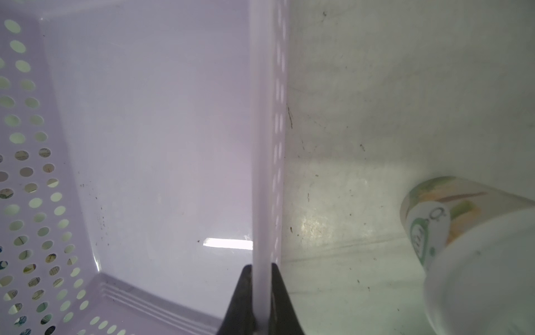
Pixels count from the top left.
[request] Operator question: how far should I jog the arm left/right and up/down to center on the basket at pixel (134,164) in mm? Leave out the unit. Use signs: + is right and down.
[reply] -121, -11
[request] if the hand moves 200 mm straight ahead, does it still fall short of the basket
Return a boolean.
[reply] false
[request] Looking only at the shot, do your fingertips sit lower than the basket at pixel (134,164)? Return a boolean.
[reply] true
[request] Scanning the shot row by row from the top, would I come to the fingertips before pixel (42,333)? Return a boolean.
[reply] true
